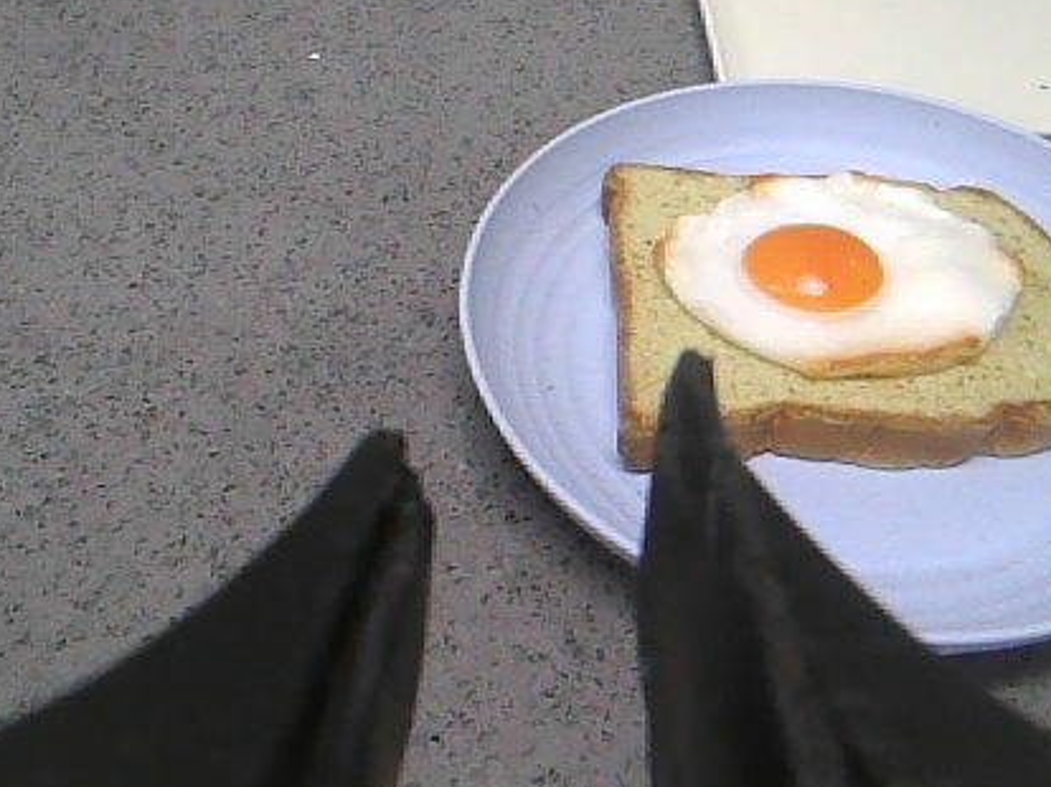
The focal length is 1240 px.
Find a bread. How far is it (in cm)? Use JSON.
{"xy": [1021, 397], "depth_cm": 34.4}
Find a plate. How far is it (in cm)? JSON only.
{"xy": [993, 552], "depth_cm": 32.9}
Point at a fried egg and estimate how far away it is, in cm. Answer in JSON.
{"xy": [836, 272], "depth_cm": 36.1}
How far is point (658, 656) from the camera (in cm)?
11.5
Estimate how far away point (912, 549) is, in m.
0.330
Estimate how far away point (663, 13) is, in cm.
54.3
